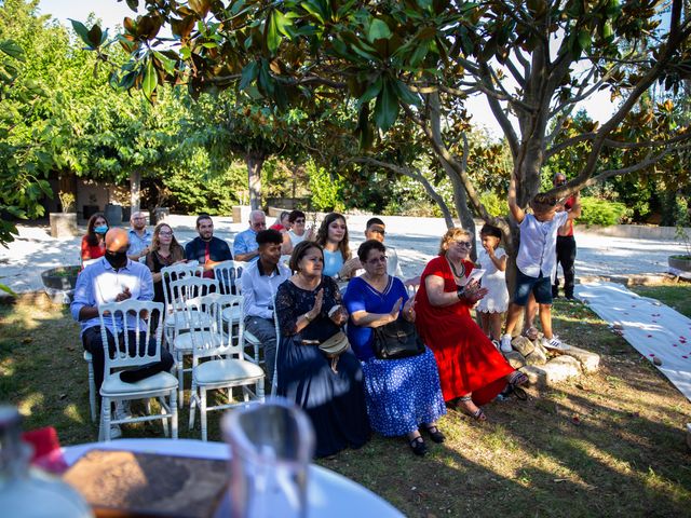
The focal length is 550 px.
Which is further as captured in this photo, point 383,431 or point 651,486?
point 383,431

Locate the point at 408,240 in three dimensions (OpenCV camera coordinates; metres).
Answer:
(2.09, -0.62, 18.27)

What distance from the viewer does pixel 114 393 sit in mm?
3797

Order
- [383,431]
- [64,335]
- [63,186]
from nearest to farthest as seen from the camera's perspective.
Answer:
[383,431]
[64,335]
[63,186]

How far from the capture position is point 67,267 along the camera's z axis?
9.78 metres

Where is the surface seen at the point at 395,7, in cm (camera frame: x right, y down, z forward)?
(38, -190, 417)

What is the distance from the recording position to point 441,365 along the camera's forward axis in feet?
15.7

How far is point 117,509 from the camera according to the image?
4.22 ft

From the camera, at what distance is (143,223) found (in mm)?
7180

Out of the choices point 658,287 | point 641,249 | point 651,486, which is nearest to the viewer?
point 651,486

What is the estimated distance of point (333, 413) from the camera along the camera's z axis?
165 inches

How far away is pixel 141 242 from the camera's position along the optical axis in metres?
7.12

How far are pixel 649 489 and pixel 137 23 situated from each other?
15.0ft

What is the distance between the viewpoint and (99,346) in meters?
4.32

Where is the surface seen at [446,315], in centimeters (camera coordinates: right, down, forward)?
(88, 50, 484)

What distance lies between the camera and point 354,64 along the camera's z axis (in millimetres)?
3340

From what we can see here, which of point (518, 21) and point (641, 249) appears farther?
point (641, 249)

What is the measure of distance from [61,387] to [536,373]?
4.55m

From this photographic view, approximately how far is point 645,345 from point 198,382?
17.4 feet

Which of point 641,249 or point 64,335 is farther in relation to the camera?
point 641,249

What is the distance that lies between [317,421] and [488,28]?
347 cm

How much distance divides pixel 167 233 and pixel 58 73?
15.4m

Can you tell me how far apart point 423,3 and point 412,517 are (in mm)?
3155
